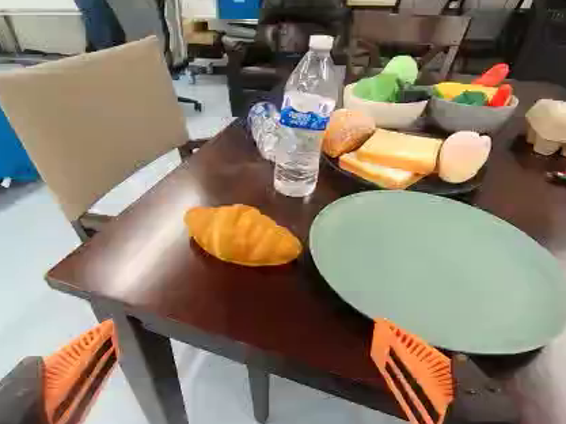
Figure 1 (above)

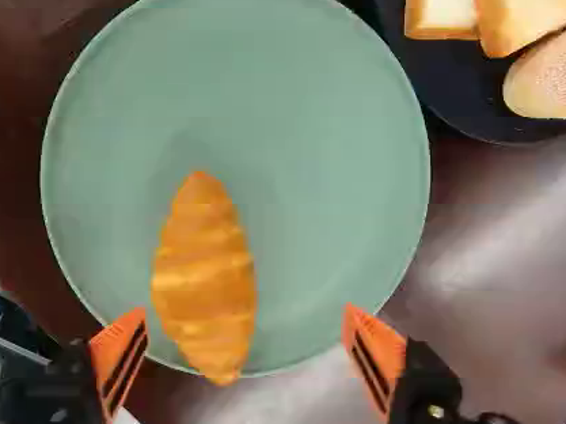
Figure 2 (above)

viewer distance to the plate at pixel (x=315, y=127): 22.4 centimeters
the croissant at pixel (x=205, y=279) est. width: 6.4 centimeters
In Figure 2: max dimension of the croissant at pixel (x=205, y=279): 13.2 centimeters
